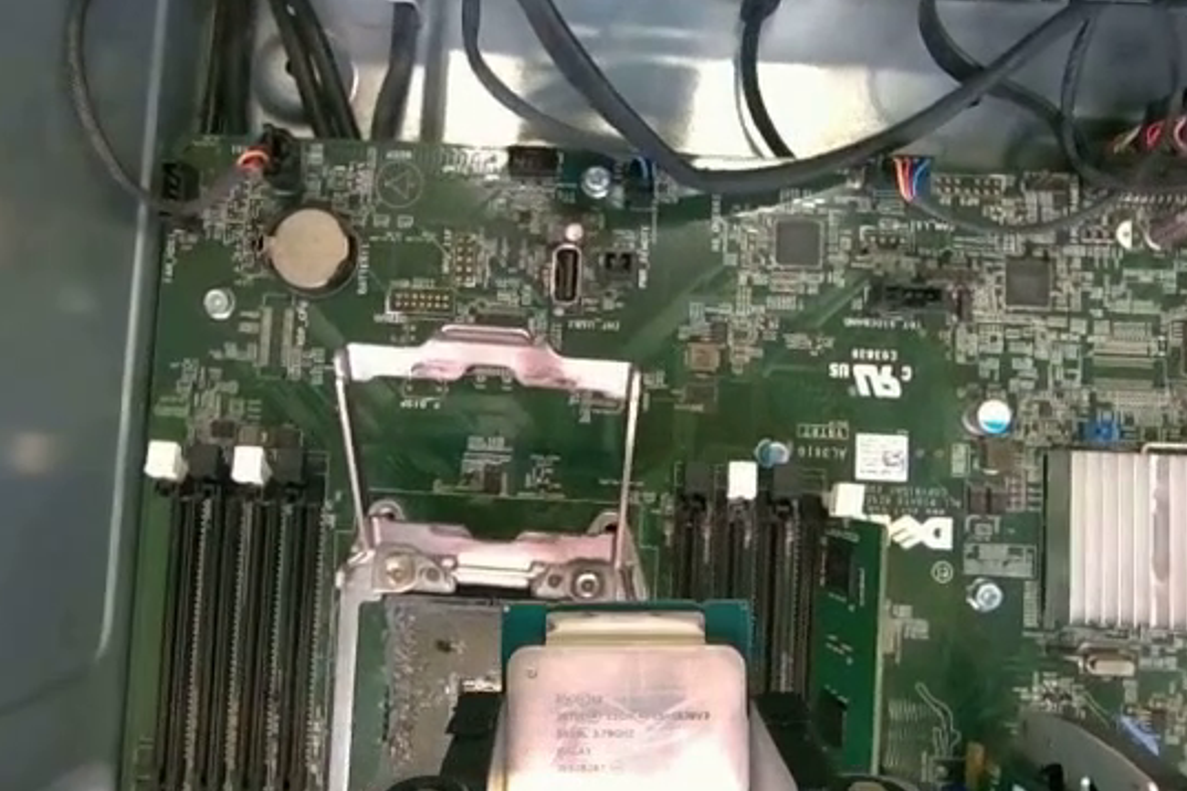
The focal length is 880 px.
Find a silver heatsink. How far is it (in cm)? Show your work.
Position in the image: (1148, 529)
Opposite edges: (1148, 626), (1154, 454)
Span in the image = √((1154 − 1148)² + (626 − 454)²) = 172 px
Actual span ≈ 4.1 cm
Distance from the camera = focal length × actual span ÷ span in the image = 880 × 4.1 ÷ 172 = 21.0 cm
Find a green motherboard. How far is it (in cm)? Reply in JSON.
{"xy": [907, 370], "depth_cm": 21.9}
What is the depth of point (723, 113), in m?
0.238
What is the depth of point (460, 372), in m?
0.216
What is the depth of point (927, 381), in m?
0.219
